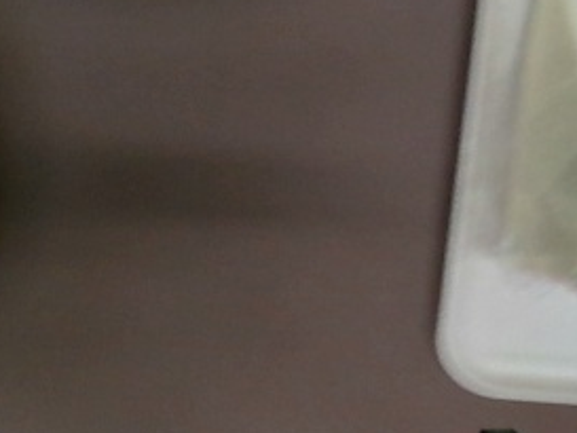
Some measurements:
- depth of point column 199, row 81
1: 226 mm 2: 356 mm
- 2
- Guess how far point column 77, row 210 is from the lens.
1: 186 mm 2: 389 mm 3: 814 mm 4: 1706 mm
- 2
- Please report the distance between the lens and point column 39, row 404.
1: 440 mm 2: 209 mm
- 1
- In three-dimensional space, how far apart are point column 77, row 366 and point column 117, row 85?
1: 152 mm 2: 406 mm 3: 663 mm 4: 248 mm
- 1
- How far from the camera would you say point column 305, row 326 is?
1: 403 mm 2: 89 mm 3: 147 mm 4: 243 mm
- 1
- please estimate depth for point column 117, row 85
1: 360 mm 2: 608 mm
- 1
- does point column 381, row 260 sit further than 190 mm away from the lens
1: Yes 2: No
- 1
